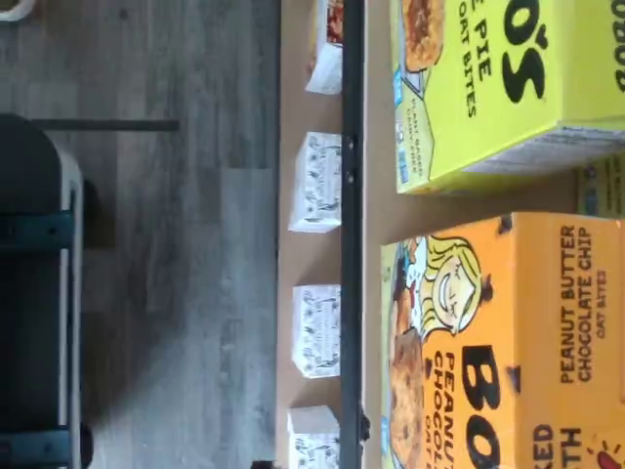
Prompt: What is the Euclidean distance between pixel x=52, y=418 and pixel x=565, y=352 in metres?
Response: 0.628 meters

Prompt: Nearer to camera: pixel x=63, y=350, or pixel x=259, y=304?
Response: pixel x=63, y=350

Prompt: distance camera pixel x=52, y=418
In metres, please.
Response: 0.658 meters

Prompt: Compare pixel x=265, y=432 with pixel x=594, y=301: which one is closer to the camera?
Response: pixel x=594, y=301

